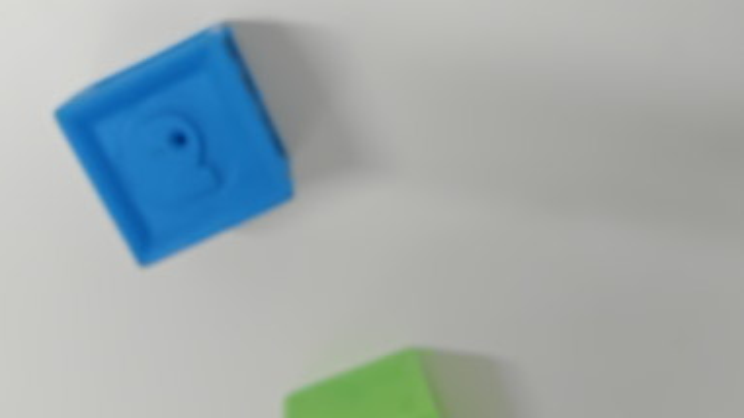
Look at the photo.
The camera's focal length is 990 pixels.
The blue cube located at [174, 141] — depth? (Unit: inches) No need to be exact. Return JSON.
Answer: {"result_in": 12}
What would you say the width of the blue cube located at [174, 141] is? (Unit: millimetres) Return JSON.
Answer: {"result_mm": 55}
